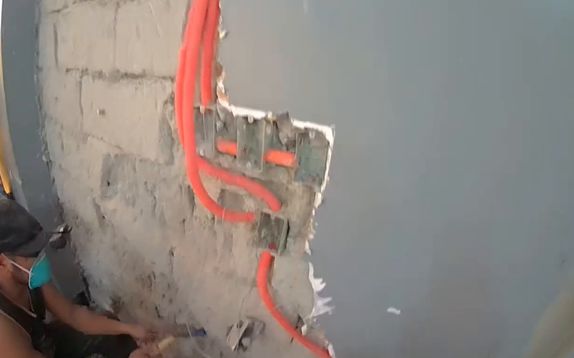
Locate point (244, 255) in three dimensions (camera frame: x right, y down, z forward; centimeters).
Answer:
(-9.1, 17.3, 62.7)

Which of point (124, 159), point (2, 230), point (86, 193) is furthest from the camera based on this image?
point (86, 193)

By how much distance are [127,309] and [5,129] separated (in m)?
1.007

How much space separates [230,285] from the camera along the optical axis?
0.680 m

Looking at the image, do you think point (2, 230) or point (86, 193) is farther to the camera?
point (86, 193)

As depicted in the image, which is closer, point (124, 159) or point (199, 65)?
point (199, 65)

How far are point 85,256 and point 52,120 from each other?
696mm

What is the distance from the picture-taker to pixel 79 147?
775 mm

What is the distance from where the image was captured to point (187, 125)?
0.465m

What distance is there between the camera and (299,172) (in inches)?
19.44

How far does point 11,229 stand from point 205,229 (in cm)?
49.4

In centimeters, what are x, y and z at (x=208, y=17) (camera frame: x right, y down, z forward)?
(-12.9, -28.0, 43.0)

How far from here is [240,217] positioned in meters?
0.614

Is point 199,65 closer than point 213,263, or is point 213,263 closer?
point 199,65

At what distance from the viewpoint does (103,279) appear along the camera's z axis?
1161 millimetres

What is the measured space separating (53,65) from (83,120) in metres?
0.288

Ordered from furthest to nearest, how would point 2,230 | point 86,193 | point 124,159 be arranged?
point 86,193 > point 124,159 > point 2,230

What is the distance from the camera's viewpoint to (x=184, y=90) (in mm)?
457

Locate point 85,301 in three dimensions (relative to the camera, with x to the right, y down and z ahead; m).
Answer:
(-1.112, 0.750, 1.254)

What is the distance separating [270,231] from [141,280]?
28.29 inches

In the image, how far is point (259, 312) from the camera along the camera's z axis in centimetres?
67.8

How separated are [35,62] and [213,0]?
93.6 centimetres

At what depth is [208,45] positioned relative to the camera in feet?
1.495
